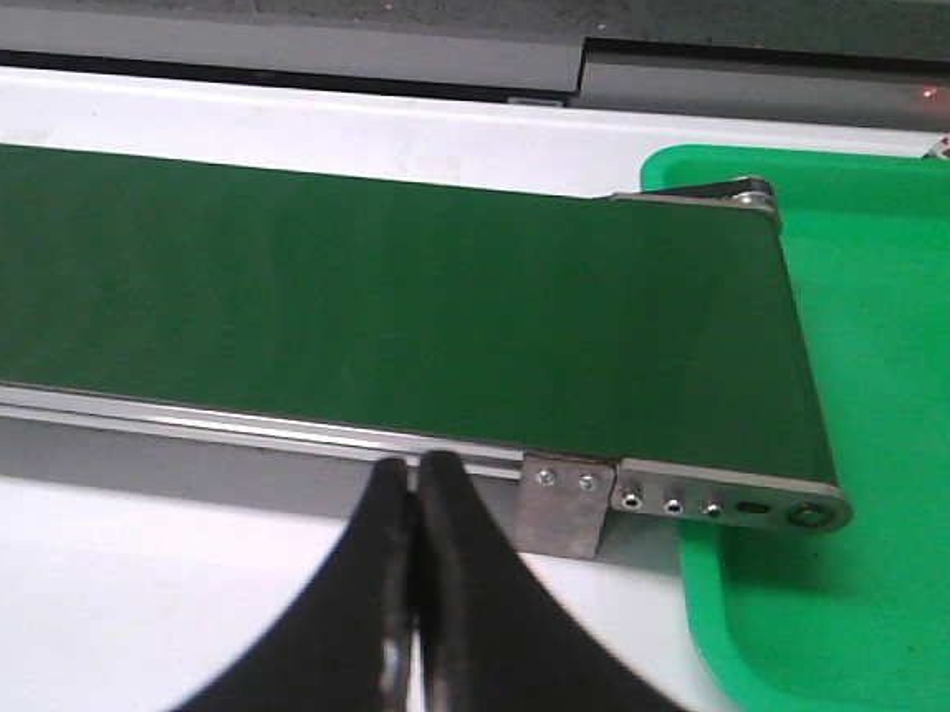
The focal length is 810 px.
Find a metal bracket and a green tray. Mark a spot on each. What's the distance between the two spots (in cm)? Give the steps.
Metal bracket: at (566, 507), depth ≈ 30.9 cm
Green tray: at (851, 578), depth ≈ 32.9 cm
Gap in the image plane ≈ 12.2 cm
Depth gap = 32.9 − 30.9 = 2.0 cm
Total distance = √(gap in the image plane² + depth gap²) = √(12.2² + 2.0²) = 12.4 cm
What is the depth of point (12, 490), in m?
0.360
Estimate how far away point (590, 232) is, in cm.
37.6
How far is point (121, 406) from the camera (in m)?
0.311
